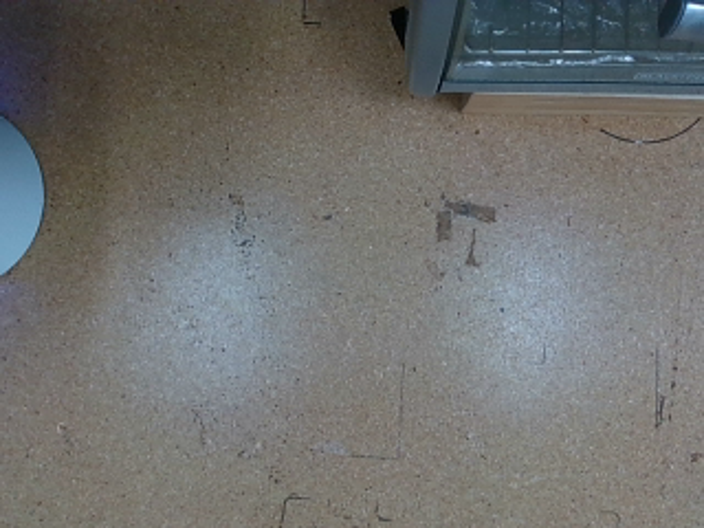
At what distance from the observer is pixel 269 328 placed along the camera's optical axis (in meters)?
0.516

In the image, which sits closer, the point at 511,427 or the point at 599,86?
the point at 599,86

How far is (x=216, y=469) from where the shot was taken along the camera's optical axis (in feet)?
1.700

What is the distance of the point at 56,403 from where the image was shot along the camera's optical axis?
51.9 centimetres

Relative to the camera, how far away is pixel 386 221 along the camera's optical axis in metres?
0.513

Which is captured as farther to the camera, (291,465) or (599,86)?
(291,465)

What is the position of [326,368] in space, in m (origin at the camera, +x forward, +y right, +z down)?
(0.516, -0.027, 0.082)

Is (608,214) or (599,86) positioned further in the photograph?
(608,214)

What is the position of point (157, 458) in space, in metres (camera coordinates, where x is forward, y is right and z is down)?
(0.519, -0.157, 0.151)

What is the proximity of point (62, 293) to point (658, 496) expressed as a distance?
478 mm

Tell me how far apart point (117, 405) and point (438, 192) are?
29.5 centimetres

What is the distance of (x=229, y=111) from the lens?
1.683 feet

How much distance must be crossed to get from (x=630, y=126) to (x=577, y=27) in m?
0.134

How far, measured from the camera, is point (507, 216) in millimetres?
511

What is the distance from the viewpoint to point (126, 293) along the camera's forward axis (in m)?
0.517

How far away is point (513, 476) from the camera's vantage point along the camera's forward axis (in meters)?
0.514

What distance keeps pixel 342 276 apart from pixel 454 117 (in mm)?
147

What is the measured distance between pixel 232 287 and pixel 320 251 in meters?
0.073

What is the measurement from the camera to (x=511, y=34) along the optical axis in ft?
1.327

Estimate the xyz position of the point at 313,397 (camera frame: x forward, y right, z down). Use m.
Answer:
(0.516, -0.038, 0.104)

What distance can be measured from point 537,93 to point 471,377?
213 mm
